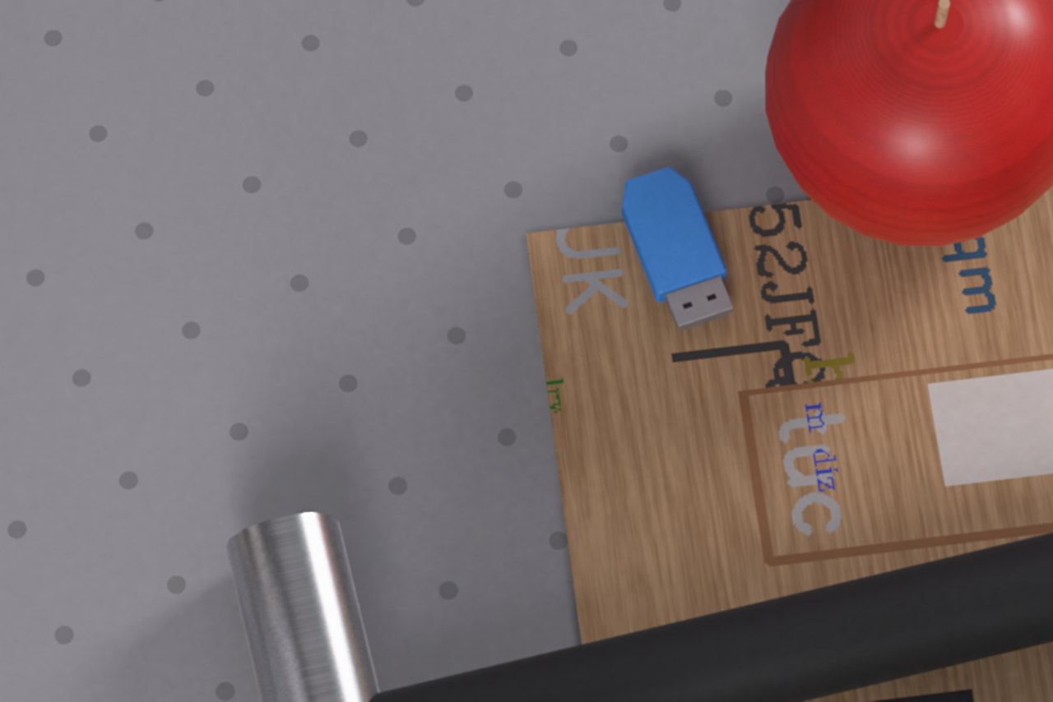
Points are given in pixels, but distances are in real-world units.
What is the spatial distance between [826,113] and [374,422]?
132 mm

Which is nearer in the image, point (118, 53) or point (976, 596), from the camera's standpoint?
point (976, 596)

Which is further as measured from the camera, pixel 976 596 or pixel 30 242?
pixel 30 242

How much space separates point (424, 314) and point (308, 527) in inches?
2.80

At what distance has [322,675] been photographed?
0.841m

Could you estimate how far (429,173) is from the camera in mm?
912

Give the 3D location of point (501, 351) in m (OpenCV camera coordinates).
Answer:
(-0.006, 0.000, 0.896)

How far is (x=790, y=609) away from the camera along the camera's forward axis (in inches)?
33.40

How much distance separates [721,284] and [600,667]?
107 mm

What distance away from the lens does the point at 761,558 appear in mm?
877

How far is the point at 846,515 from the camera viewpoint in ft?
2.888

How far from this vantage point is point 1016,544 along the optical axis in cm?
85.7

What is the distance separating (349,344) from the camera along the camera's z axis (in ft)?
2.941

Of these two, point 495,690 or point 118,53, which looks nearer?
point 495,690

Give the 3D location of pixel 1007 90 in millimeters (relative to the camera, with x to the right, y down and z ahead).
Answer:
(109, -59, 847)

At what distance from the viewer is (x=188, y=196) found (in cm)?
91.0

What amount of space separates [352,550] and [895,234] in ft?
0.484
